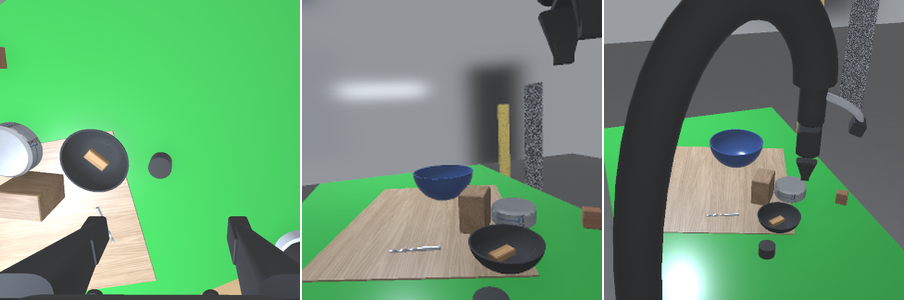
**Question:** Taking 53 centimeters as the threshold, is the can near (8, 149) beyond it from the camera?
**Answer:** no

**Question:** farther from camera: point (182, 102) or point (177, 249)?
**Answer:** Point (177, 249) is more distant.

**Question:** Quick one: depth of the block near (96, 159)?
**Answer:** Depth: 37.8 centimeters.

